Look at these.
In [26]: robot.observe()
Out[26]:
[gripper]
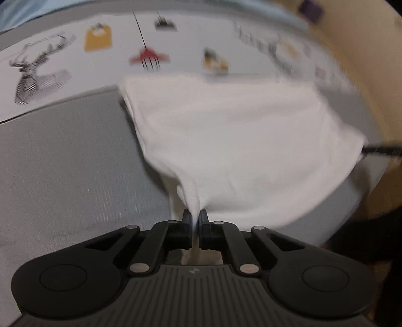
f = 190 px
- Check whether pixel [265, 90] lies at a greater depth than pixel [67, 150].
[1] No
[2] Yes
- 2
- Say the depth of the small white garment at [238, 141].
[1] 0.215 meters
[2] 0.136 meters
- 1
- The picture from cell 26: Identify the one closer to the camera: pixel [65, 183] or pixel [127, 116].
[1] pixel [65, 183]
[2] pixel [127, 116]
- 1
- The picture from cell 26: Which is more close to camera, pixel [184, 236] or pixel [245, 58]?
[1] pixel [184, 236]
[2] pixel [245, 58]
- 1
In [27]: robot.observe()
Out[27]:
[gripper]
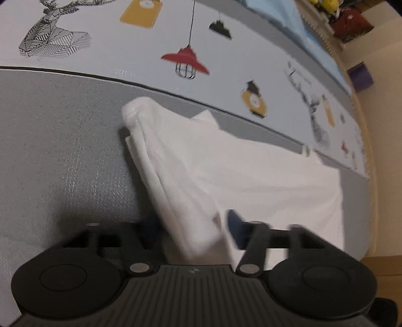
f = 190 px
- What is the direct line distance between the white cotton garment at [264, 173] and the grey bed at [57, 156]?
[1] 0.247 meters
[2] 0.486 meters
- 1
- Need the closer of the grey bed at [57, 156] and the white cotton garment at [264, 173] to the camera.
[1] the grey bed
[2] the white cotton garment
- 1
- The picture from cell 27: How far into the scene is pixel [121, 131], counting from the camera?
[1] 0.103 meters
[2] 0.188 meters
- 2
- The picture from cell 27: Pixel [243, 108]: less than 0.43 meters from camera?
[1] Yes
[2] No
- 1
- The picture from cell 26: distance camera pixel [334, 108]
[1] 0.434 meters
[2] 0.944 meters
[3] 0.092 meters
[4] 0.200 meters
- 1
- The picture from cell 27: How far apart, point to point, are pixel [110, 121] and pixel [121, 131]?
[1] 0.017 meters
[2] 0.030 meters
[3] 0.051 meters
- 1
